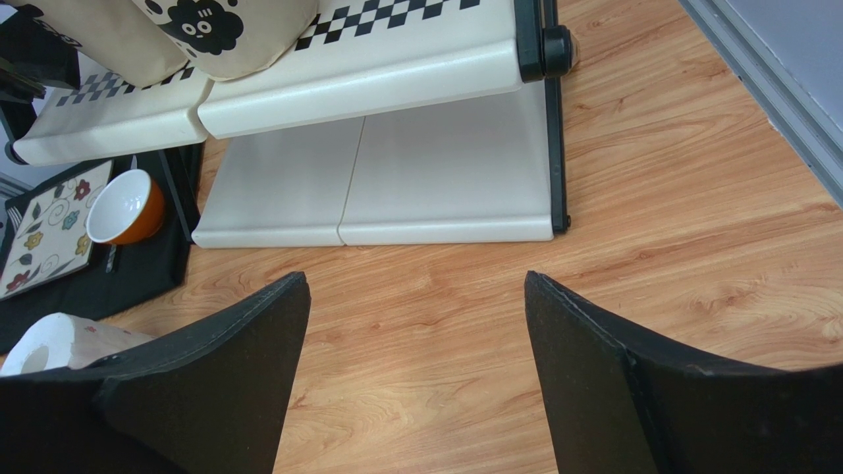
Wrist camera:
Would the white roll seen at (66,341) have to move rightward in the picture to reach its centre?
Answer: yes
Does a rightward nudge carry the white roll toward the centre or away from the centre of the image?
Answer: toward the centre
